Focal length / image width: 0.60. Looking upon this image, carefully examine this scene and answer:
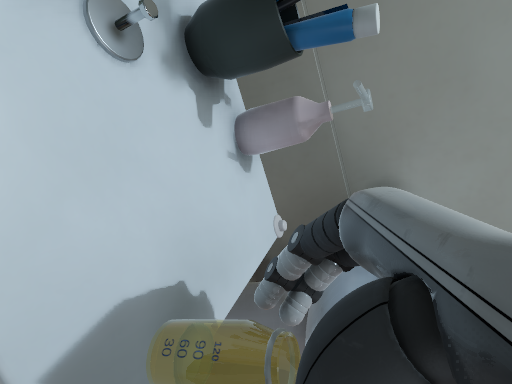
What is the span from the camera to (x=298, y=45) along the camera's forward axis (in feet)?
0.986

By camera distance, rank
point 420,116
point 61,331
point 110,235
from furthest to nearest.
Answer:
point 420,116, point 110,235, point 61,331

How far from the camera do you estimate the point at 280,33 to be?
0.944 ft

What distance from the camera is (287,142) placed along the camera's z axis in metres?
0.375

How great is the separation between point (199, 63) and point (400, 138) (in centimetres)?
40.4

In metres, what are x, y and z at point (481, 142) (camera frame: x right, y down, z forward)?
(0.381, -0.084, 0.528)

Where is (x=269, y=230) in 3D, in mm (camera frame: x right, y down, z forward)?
(19, 55, 444)

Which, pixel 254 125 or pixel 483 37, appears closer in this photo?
pixel 254 125

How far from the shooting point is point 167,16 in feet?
1.026

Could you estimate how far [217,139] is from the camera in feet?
1.179

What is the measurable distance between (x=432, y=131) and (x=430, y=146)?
0.088ft

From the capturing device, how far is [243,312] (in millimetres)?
593

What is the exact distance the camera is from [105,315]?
20.2 cm

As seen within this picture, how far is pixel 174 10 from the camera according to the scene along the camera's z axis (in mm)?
325

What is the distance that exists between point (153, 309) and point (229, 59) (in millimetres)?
243

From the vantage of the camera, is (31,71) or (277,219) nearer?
(31,71)

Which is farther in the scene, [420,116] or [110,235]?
[420,116]

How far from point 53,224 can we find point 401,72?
55.5 centimetres

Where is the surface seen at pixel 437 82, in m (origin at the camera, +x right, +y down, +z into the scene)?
(0.303, -0.183, 0.520)

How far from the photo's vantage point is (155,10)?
0.768 feet

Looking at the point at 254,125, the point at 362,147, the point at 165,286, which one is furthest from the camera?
the point at 362,147

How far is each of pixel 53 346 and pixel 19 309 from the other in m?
0.029
